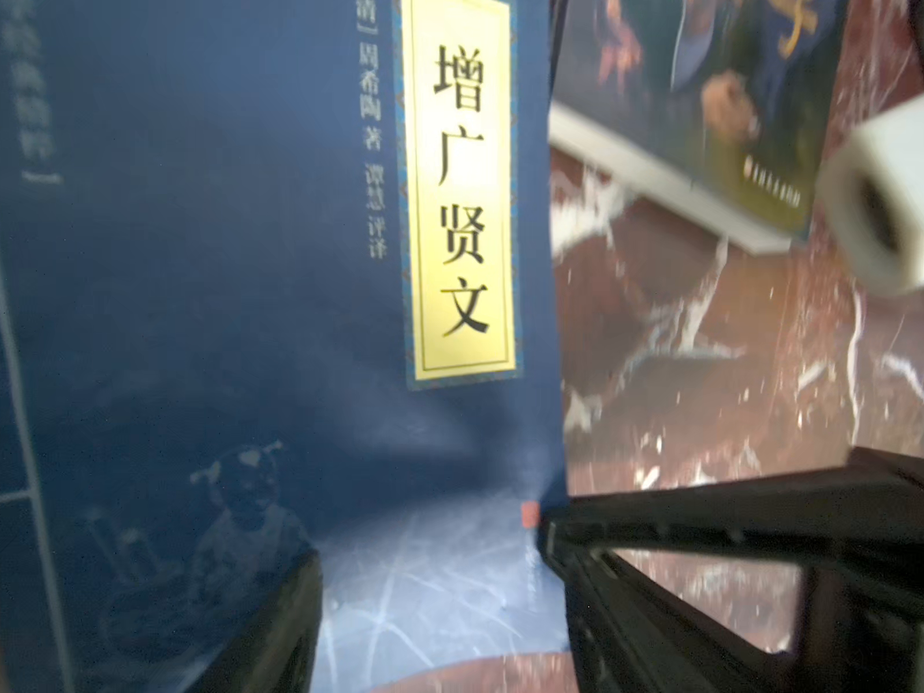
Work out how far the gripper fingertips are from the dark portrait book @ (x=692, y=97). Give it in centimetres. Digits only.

16.4

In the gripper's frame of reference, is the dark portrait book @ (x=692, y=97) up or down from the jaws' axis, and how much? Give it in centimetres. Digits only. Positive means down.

-9.9

